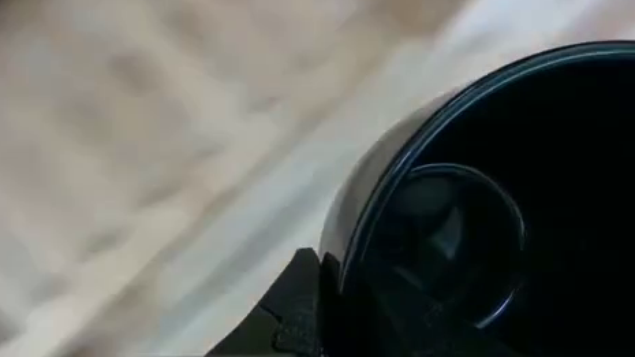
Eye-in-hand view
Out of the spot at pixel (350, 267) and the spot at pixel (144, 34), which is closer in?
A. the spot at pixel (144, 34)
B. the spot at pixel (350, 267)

B

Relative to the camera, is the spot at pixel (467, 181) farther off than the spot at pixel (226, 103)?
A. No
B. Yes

A

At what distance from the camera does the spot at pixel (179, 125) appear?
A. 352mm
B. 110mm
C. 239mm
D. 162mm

A

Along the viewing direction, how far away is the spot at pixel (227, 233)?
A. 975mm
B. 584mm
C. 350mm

C

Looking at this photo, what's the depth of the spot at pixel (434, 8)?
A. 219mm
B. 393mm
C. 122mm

B

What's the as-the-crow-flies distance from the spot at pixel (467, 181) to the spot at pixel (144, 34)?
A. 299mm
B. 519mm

A

